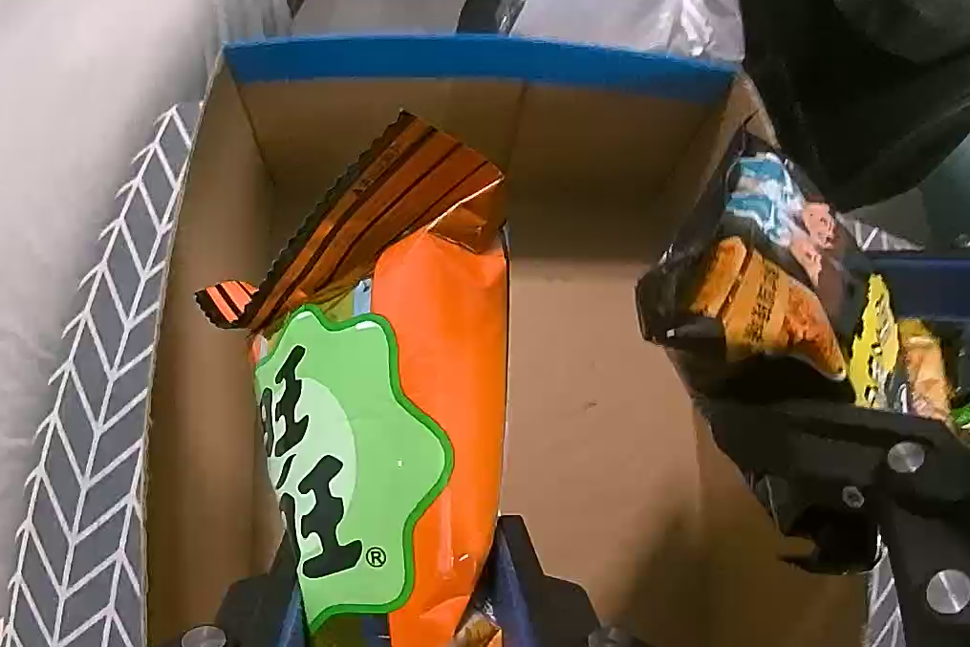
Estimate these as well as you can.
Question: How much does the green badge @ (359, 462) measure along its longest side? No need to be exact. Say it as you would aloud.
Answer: five centimetres

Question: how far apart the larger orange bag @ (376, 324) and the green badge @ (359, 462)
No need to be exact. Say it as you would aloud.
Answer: two centimetres

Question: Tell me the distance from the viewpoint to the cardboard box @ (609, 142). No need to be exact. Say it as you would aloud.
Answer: twenty-five centimetres

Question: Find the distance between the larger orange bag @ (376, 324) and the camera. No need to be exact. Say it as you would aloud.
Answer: nine centimetres

